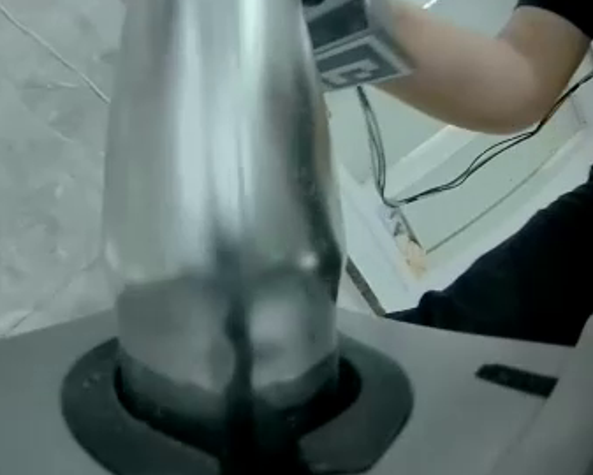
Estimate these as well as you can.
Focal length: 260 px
### What is the true 3D distance from point 7,90 to the metal wand at 220,106? (Unit: mm)
Approximately 636 millimetres.

### From the camera's point of view, is the metal wand at 220,106 more than 30 millimetres away? True or false?
True.

### I'm trying to figure out if point 44,34 or point 87,9 is closer to the camera. Which?
Point 44,34.

